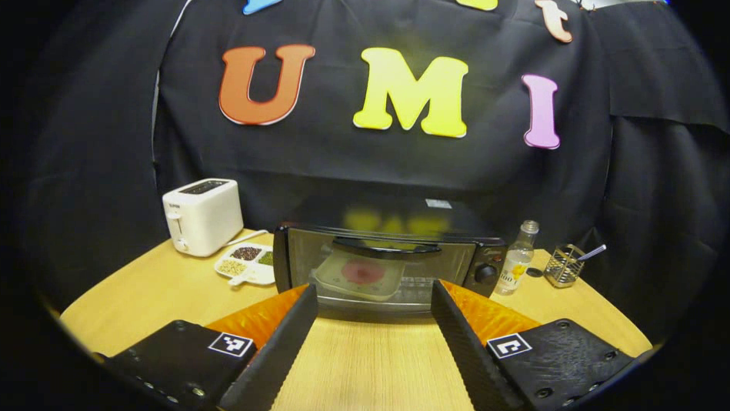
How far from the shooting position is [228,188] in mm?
546

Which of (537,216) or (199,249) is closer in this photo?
(199,249)

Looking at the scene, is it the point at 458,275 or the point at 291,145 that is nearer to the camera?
the point at 458,275

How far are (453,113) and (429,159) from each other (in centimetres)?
17.8

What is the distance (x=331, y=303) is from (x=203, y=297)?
0.25 meters

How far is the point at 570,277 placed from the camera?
0.40 m

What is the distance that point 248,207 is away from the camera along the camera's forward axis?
0.70 m

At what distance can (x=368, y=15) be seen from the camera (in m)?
0.54

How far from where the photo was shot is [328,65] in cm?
59.9

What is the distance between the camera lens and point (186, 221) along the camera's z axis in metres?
0.42

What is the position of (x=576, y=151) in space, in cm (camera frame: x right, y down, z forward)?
(73.9, -19.2, 60.2)

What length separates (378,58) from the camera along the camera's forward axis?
59.5 centimetres

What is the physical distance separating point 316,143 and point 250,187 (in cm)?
25.2

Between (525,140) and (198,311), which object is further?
(525,140)

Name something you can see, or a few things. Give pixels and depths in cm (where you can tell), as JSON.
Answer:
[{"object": "wooden bench", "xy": [367, 378]}, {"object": "small bottle", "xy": [518, 261], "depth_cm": 39.8}, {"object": "white toaster", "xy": [203, 214], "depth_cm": 44.1}, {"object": "divided dish", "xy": [245, 262], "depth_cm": 46.8}, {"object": "electric oven", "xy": [382, 269], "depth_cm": 33.3}, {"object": "wire holder", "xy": [565, 265]}]

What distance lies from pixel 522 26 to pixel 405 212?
837mm

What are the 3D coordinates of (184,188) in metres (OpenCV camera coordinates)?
(-0.429, -0.030, 0.465)

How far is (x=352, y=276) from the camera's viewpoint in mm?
339
